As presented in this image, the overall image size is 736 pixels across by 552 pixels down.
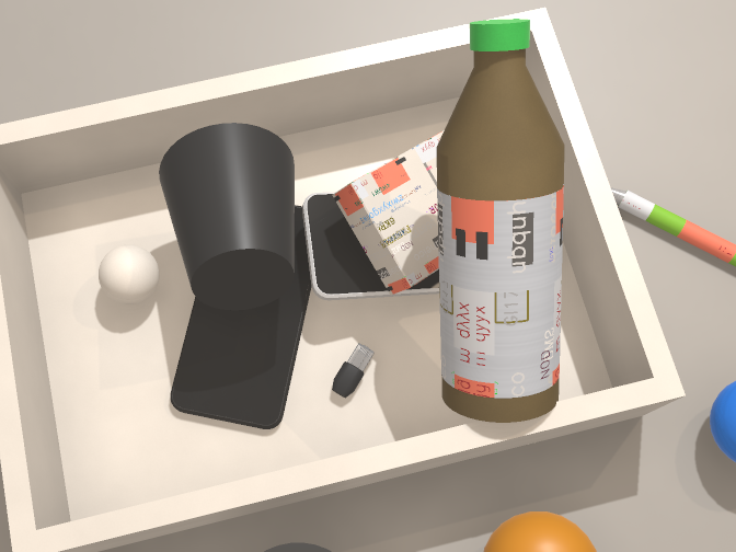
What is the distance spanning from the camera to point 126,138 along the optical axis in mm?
585

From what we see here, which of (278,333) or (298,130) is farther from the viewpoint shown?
(298,130)

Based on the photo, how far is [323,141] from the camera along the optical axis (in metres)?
0.638

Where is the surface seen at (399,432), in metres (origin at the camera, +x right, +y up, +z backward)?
(0.020, -0.099, -0.580)

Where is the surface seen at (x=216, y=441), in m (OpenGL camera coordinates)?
(-0.096, -0.105, -0.574)

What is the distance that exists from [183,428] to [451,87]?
29.4 centimetres

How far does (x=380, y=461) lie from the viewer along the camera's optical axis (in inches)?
19.79

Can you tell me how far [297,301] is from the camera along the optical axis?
59.4 centimetres

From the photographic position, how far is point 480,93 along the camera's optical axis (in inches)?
18.07

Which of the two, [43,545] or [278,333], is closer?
[43,545]

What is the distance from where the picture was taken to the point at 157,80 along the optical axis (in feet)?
2.138

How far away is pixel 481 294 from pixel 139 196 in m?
0.267

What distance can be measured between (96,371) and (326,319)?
15.3cm

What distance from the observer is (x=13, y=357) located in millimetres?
516

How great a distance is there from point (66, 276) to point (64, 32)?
7.48 inches

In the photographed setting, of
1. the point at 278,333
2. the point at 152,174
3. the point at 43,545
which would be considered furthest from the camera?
the point at 152,174

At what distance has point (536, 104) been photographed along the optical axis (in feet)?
1.512
